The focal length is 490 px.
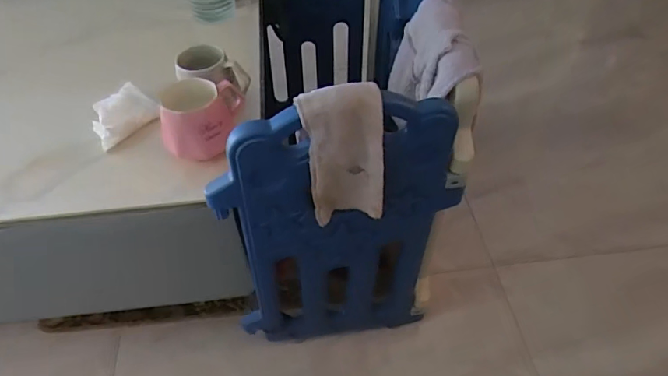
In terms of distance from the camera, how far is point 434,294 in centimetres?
100.5

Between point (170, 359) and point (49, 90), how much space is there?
0.55 meters

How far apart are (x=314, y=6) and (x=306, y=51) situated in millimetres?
130

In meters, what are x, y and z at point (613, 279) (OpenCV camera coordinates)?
(0.564, 0.185, 1.002)

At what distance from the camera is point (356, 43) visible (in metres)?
1.21

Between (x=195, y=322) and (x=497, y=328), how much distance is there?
0.60 m

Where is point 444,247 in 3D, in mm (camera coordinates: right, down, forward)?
(240, 130, 1062)

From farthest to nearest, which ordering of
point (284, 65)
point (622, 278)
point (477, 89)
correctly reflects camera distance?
point (284, 65) → point (622, 278) → point (477, 89)

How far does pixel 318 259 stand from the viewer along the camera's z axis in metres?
0.76

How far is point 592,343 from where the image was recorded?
3.308 ft

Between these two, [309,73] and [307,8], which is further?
[309,73]

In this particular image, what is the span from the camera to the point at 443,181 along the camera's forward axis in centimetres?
65.6

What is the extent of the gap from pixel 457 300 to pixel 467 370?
0.15 meters

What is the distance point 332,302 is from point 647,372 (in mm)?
623

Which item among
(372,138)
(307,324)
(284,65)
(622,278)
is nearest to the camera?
(372,138)

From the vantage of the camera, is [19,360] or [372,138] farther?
[19,360]

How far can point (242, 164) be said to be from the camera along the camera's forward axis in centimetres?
55.5

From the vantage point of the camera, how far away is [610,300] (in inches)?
39.28

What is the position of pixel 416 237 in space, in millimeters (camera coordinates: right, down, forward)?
(124, 74, 741)

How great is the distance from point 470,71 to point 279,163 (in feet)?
0.85

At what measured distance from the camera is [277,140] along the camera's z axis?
0.54 meters

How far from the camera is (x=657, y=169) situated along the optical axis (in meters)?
1.24

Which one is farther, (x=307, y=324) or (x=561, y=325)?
(x=561, y=325)
